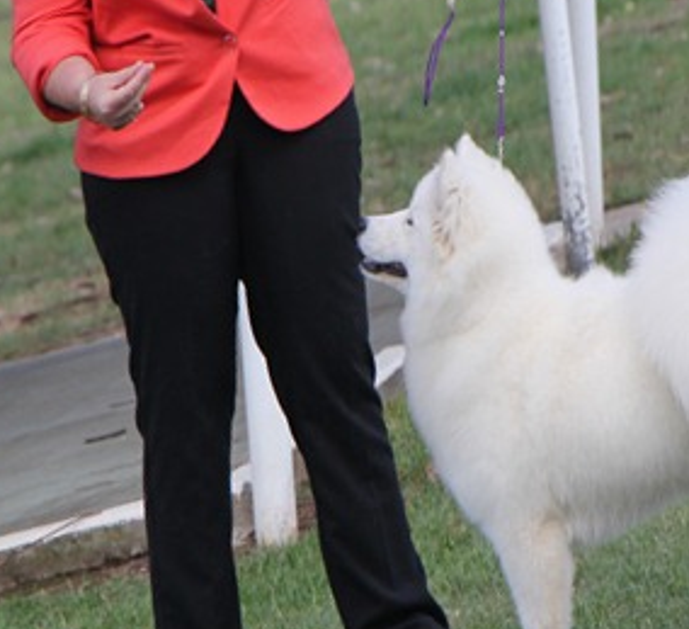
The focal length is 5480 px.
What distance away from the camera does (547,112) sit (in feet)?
53.0

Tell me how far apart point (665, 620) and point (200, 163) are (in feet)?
6.21

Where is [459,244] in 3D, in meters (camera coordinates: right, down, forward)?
(0.26, -0.16, 12.41)

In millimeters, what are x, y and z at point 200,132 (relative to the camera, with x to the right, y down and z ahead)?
(-309, -390, 11756)

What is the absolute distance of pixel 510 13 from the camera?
16391 mm

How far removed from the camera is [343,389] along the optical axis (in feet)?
40.9

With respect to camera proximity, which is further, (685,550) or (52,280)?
(52,280)

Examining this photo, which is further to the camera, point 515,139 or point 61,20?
point 515,139

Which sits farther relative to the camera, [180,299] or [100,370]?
[100,370]

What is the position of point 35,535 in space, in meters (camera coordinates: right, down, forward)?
(-0.80, 0.57, 14.26)

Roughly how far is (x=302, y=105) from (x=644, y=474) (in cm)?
128

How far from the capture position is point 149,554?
1288 cm

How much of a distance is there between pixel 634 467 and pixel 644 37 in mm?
4649

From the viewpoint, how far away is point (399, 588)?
503 inches

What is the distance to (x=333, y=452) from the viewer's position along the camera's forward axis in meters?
12.6

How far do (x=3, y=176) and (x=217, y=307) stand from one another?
6784 millimetres

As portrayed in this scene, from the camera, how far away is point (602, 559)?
44.3 ft

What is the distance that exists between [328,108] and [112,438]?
291cm

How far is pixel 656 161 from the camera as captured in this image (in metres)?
15.5

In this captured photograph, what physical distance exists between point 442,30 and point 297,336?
1308mm

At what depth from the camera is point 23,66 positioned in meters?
11.8
